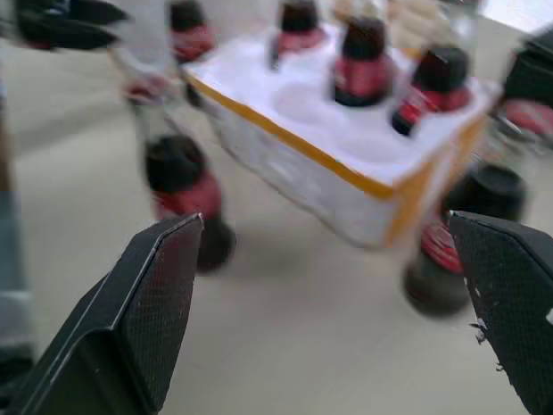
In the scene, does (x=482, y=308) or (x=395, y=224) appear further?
(x=395, y=224)

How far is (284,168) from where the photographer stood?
0.325 m

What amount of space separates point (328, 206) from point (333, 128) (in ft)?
0.221

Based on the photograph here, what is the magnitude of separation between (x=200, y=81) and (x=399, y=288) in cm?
26.3

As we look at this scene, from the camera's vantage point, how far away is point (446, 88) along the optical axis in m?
0.265

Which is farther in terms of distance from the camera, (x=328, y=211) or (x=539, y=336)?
(x=328, y=211)

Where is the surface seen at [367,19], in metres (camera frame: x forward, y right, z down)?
(0.281, 0.073, -0.151)

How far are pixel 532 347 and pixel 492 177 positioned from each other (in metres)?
0.152

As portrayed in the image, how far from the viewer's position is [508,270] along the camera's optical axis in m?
0.074

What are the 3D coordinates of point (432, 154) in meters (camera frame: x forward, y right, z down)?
(0.260, 0.115, -0.039)

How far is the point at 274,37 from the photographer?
1.206ft

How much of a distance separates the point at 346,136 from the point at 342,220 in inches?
2.84

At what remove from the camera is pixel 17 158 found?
0.441 m

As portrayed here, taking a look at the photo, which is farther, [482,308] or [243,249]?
[243,249]

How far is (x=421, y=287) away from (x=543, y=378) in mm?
225

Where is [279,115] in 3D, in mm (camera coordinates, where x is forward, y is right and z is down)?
(296, 3, -77)

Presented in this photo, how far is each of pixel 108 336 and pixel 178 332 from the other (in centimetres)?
2.4

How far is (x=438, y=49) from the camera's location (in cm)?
25.7

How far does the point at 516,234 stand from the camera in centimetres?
7.5

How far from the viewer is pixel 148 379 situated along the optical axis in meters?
0.064

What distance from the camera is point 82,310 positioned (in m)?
0.060
